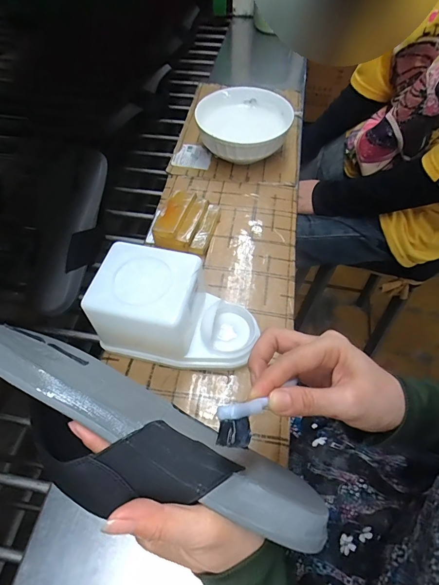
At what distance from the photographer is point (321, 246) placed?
2.348ft

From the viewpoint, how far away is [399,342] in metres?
1.331

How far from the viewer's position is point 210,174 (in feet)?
2.141

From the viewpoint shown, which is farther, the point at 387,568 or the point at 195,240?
the point at 195,240

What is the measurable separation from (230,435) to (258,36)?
1.278m

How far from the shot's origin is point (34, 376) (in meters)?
0.204

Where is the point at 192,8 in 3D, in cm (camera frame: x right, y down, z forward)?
(-8.6, -90.0, 110.1)

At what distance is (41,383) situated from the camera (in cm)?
20.3

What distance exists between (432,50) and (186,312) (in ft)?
1.872

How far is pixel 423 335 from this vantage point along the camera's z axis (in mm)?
1365

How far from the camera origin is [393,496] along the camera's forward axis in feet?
1.148

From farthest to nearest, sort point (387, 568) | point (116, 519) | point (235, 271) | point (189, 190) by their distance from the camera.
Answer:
1. point (189, 190)
2. point (235, 271)
3. point (387, 568)
4. point (116, 519)

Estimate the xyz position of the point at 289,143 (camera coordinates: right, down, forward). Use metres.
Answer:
(0.142, -0.302, 0.704)

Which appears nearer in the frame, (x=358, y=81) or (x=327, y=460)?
(x=327, y=460)

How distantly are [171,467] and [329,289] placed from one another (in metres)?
1.302

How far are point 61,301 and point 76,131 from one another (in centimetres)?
47.0

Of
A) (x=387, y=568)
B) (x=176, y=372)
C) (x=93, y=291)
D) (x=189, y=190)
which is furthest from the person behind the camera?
(x=189, y=190)

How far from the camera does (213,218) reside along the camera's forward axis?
558 mm

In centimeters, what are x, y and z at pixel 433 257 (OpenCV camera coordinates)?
(44.0, -7.3, 71.5)

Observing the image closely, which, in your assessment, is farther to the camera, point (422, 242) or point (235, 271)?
point (422, 242)

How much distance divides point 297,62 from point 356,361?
4.111ft

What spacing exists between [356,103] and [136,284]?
0.688 meters

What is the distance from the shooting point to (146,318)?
0.348m
